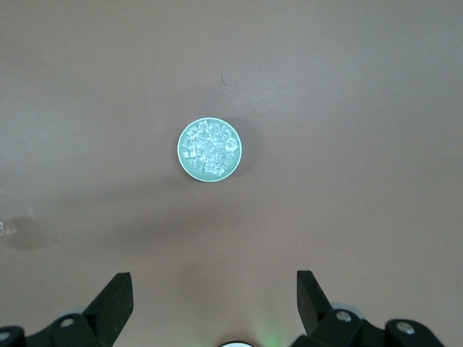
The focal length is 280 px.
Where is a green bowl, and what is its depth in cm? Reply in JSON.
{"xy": [198, 173], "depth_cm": 60.4}
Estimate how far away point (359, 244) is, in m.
0.676
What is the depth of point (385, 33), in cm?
59.5
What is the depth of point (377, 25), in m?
0.592
